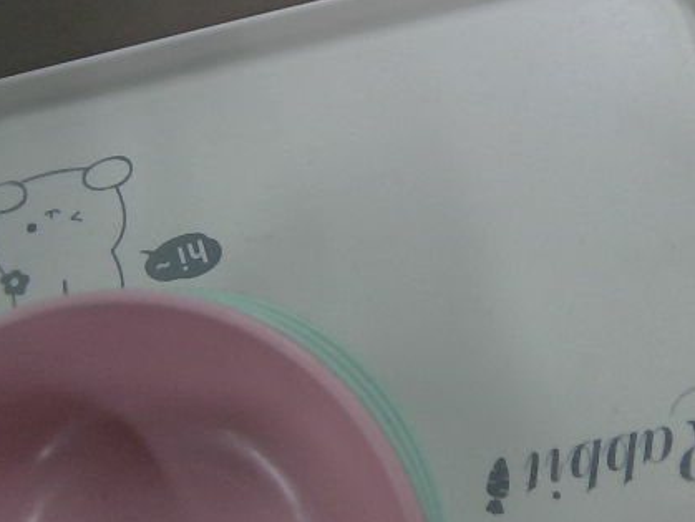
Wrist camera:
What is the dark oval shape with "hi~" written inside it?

A printed speech bubble

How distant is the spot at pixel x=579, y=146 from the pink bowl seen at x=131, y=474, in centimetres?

18

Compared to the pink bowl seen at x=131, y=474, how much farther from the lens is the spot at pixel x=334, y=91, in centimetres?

5

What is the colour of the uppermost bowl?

Pink

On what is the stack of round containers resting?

A white tray with printed drawings

